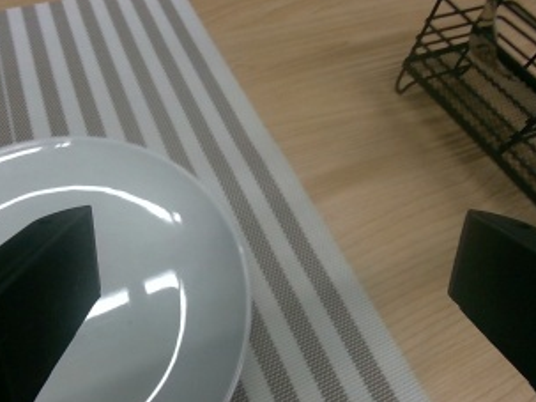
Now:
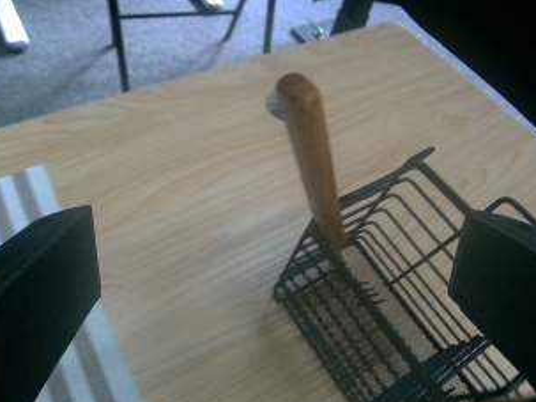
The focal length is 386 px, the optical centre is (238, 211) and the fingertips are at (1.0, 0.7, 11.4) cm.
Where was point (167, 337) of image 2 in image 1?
[295, 106]
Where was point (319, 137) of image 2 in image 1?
out of view
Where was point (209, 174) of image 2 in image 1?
out of view
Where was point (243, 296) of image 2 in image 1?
[366, 86]
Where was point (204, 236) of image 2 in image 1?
[327, 41]
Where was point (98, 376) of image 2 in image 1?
[233, 121]
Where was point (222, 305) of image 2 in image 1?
[346, 90]
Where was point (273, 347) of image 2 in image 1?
[397, 125]
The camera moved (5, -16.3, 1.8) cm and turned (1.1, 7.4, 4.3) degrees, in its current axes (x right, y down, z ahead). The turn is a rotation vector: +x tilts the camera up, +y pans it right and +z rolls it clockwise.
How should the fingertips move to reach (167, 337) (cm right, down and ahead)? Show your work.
In image 1: (295, 106)
Lens distortion: small
Corrected for the turn = (295, 106) rotated by (-1.1, -7.4, -4.3) degrees = (237, 113)
Disparity in y = 113 − 337 = -224 px
Pixels from centre = 113 − 211 = -98 px
Depth = (focal length × move down − pixels from centre × move ahead) / disparity = (386 × (-16.3) − (-98) × 1.8) / (-224) = (-6291.8 − (-176.4)) / (-224) = -6115.4 / (-224) = 27.3 cm
Right of the camera = (x − centre x) × depth / focal length = (167 − 238) × 27.3 / 386 = -5.0 cm
Down from the camera = (y − centre y) × depth / focal length = (337 − 211) × 27.3 / 386 = 8.9 cm
From the fingertips = (right, down, depth) − fingertips = (-5.0, 8.9, 27.3) − (1.0, 0.7, 11.4) = (-6.0, 8.2, 15.9) cm
Would closing now pinch that exact spot? no
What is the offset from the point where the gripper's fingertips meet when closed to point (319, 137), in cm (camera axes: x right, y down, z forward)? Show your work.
In image 1: out of view, so can't triangulate
Depth ≈ 13.2 cm
Right of the camera = (x − centre x) × depth / focal length = (319 − 238) × 13.2 / 386 = 2.8 cm
Down from the camera = (y − centre y) × depth / focal length = (137 − 211) × 13.2 / 386 = -2.5 cm
From the fingertips = (right, down, depth) − fingertips = (2.8, -2.5, 13.2) − (1.0, 0.7, 11.4) = (1.8, -3.2, 1.8) cm
Would closing now pinch that exact spot? no
